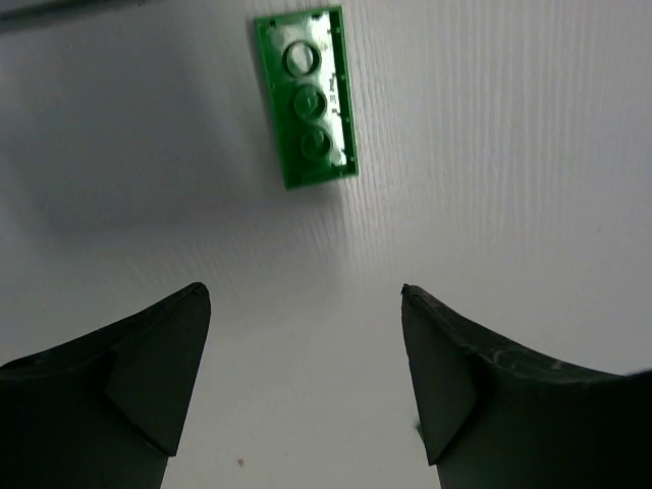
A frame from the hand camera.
The camera's distance to point [121, 84] comes out to 15 cm.
Of point [167, 326] and point [239, 339], the more remote from the camera is point [239, 339].
From where the picture was taken, point [88, 270] is about 18 cm away.
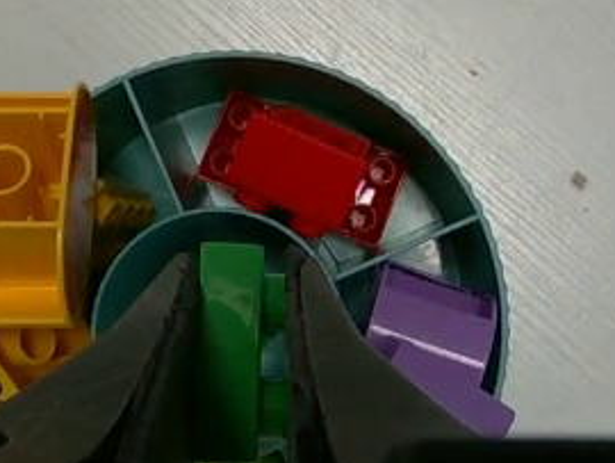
The camera's distance to point [151, 10] comes out to 34 cm.
From where the picture was taken, point [522, 58] is about 33 cm away.
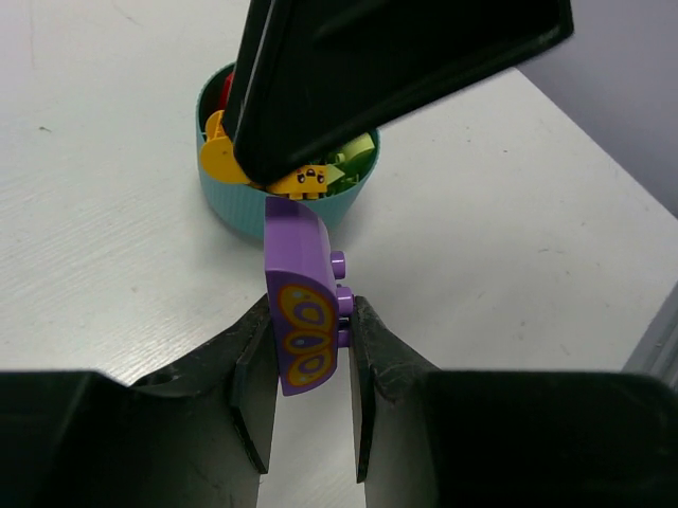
The camera's distance to point [181, 267] comes out to 35 cm.
From where the picture was taken, point [136, 57] is about 44 cm away.
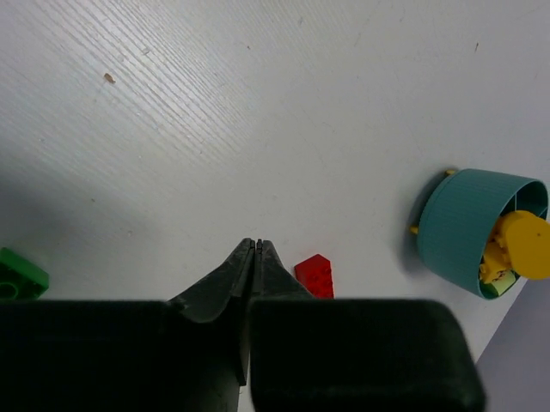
The camera's distance to point [321, 58] comes out to 29 cm.
From where the picture was taken, point [245, 196] is about 29 cm away.
